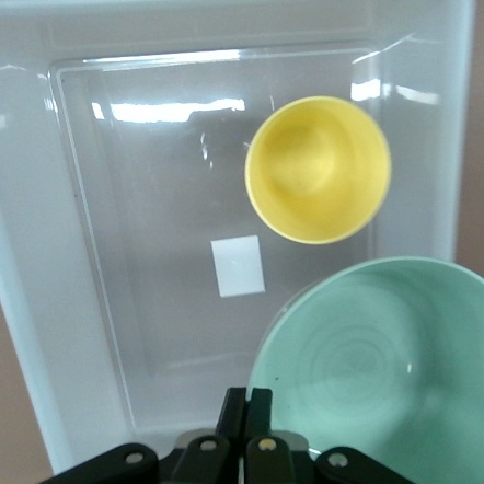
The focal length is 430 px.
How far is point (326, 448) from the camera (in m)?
0.21
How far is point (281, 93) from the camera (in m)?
0.29
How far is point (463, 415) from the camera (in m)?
0.20
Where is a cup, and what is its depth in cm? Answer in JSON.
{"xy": [319, 158], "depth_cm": 30.0}
